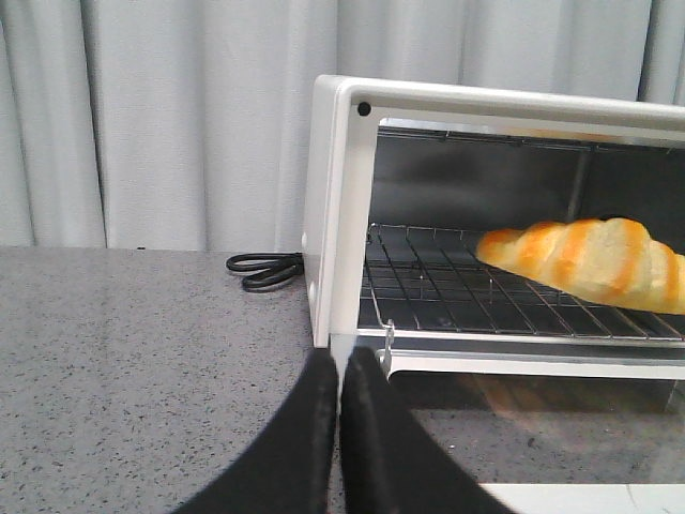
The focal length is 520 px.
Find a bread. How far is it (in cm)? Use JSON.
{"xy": [607, 262], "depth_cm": 33.9}
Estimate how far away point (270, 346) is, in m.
0.431
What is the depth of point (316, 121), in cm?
46.1
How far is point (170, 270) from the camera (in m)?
0.574
